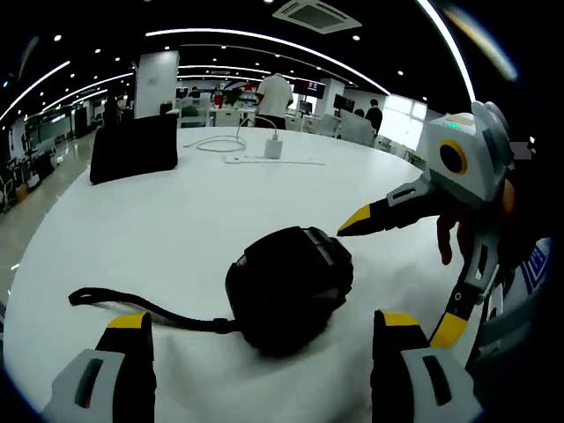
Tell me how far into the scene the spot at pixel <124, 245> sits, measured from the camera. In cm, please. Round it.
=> Close to 18 cm.
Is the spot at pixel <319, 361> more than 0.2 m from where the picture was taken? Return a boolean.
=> false
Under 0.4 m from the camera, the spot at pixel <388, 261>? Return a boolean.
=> true
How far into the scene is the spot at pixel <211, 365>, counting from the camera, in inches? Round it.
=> It's roughly 4 in from the lens.
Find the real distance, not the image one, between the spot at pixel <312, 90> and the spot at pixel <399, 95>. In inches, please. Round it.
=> 143 in or so.
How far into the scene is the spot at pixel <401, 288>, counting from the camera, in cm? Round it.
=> About 18 cm from the camera.
